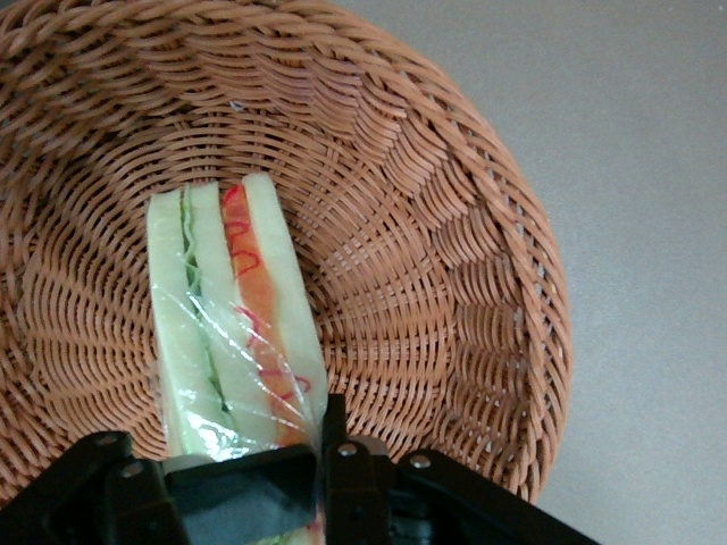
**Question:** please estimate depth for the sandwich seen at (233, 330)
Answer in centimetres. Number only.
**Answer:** 14.4

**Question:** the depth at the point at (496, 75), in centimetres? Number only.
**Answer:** 19.8

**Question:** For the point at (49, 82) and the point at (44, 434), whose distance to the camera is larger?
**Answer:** point at (44, 434)

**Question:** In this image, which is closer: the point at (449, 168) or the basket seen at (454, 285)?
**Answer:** point at (449, 168)

